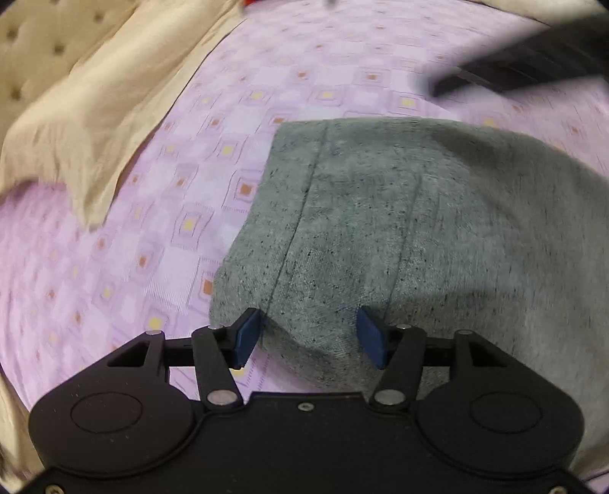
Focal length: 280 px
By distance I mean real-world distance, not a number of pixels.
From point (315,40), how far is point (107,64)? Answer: 30.5 centimetres
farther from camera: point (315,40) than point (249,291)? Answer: yes
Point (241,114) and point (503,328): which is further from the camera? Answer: point (241,114)
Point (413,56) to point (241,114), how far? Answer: 21.3 centimetres
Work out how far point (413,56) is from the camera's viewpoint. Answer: 25.7 centimetres
